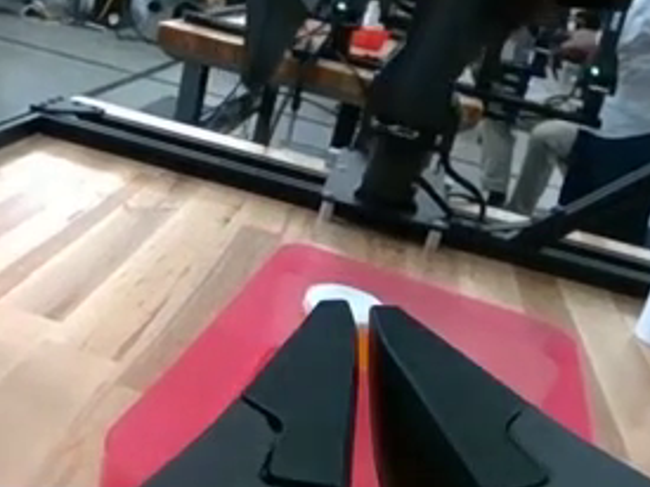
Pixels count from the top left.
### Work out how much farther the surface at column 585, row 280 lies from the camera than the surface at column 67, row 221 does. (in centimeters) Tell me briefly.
It's 14.9 cm deeper.

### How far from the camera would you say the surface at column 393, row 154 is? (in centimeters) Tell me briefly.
The surface at column 393, row 154 sits about 73.8 cm away.

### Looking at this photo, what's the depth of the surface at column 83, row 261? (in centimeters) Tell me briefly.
About 54.1 cm from the camera.

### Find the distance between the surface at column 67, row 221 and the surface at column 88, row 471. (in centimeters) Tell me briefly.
About 29.1 cm, straight-line.

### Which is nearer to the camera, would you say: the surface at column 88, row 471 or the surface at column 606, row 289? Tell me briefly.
The surface at column 88, row 471 is nearer.

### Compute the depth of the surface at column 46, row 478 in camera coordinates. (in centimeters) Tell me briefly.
The depth is 34.1 cm.

